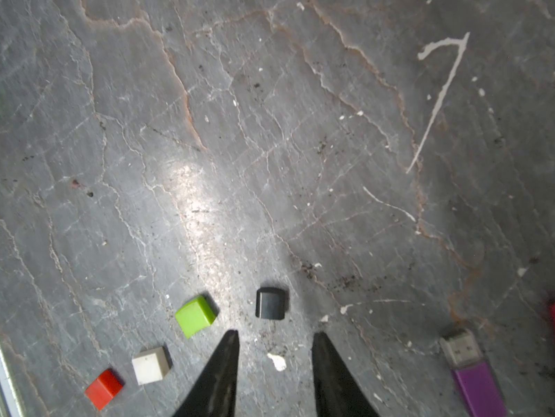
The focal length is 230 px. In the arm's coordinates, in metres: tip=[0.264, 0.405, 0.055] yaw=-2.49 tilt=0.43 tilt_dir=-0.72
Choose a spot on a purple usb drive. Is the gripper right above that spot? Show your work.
Purple usb drive: at (472, 374)
Spot straight below the gripper: (287, 298)
Gap right in the image ≈ 0.098 m
Gap up in the image ≈ -0.031 m
Image right, in the arm's axes = (cos(yaw), sin(yaw)) = (cos(-2.49), sin(-2.49)) = (-0.795, -0.606)
Image up, in the arm's axes = (-sin(yaw), cos(yaw)) = (0.606, -0.795)
Move = gap right × image right + gap up × image up = 0.098 × (-0.795, -0.606) + (-0.031) × (0.606, -0.795) = (-0.097, -0.035) m
New position = tip + move = (0.264, 0.405) + (-0.097, -0.035) = (0.167, 0.370) m
Distance to move = √((-0.097)² + (-0.035)²) = 0.103 m
Lined up (within 0.02 m)? 0.103 ≥ 0.02, so no
